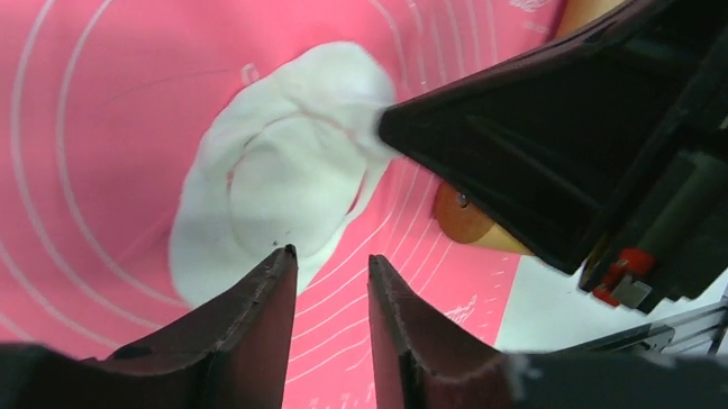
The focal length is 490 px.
<question>Along its longest axis, how long is the ragged dough scrap (m)? Tell me briefly.</question>
<answer>Roughly 0.124 m at its longest.</answer>
<question>Depth check: which is nearer the camera, the wooden rolling pin or the ragged dough scrap? Tell me briefly.</question>
<answer>Pretty sure it's the ragged dough scrap.</answer>
